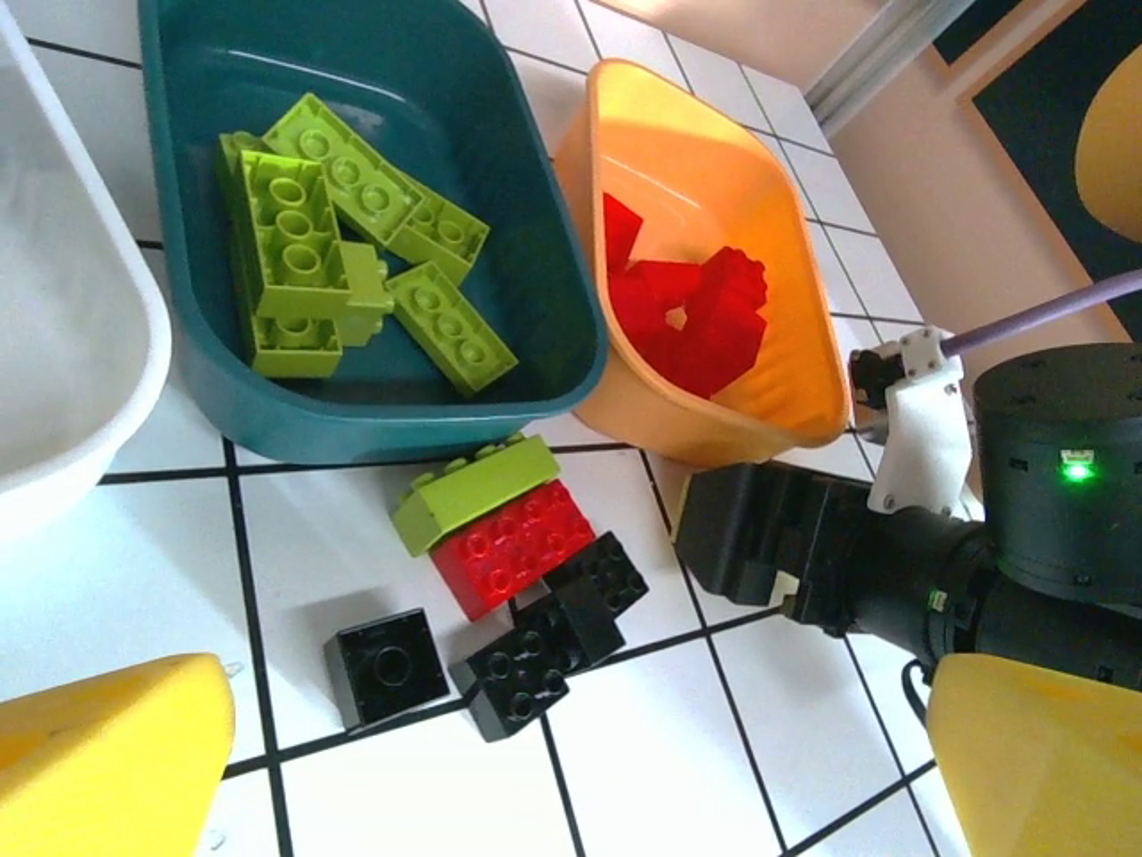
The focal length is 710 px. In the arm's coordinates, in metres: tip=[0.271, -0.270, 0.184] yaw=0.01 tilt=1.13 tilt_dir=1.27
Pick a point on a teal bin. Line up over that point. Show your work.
Teal bin: pixel (418, 75)
Spot straight below the gripper: (269, 801)
Gap right in the image ≈ -0.009 m, ignoring height (the point only appears right of the landing spot because of the viewpoint)
Gap up in the image ≈ 0.341 m
Image right, in the arm's axes = (cos(yaw), sin(yaw)) = (cos(0.01), sin(0.01)) = (1.000, 0.010)
Image up, in the arm's axes = (-sin(yaw), cos(yaw)) = (-0.010, 1.000)
Move = gap right · image right + gap up · image up = -0.009 · (1.000, 0.010) + 0.341 · (-0.010, 1.000) = (-0.012, 0.341) m
New position = tip + move = (0.271, -0.270) + (-0.012, 0.341) = (0.259, 0.071) m
Length of the move = √((-0.012)² + 0.341²) = 0.341 m
Lined up before the move (within 0.02 m)? 0.341 ≥ 0.02, so no
